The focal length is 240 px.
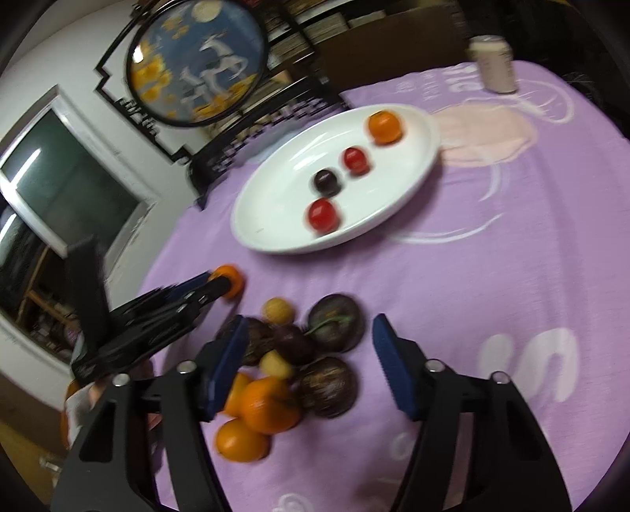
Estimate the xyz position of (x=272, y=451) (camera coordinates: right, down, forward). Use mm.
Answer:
(-29, 141, 133)

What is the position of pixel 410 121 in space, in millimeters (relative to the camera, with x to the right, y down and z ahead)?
(115, -159, 236)

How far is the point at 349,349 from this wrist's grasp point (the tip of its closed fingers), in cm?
4.2

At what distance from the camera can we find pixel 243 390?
0.485 feet

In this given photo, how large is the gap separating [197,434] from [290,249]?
0.515ft

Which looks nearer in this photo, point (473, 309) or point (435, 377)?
point (435, 377)

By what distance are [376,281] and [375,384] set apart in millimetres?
76

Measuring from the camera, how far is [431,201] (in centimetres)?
18.9

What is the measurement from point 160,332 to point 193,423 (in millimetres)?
120

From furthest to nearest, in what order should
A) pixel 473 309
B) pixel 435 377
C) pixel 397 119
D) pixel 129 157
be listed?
pixel 129 157 → pixel 397 119 → pixel 473 309 → pixel 435 377

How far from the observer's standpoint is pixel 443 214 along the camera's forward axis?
0.17 metres

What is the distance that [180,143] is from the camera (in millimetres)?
1199

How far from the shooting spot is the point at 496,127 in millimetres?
187

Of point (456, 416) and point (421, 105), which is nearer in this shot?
point (456, 416)

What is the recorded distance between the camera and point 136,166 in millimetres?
1035

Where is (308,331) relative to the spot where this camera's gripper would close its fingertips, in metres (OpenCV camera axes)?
(-0.004, 0.014, 0.030)

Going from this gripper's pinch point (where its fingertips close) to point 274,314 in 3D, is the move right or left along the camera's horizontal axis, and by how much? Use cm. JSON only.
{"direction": "left", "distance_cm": 3.0}

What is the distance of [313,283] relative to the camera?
0.21 m

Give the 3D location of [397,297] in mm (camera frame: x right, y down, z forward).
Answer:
(59, 28, 160)

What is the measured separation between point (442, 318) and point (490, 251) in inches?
2.37

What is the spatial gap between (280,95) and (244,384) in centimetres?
48.6

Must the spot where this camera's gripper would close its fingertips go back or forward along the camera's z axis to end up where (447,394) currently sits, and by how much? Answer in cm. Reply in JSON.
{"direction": "back", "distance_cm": 7.1}

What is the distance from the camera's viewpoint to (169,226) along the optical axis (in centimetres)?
124.2

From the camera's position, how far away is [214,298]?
0.689ft

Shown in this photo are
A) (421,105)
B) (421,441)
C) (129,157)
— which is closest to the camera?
(421,441)

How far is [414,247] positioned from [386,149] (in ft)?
0.47

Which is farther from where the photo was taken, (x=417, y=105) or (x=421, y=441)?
(x=417, y=105)
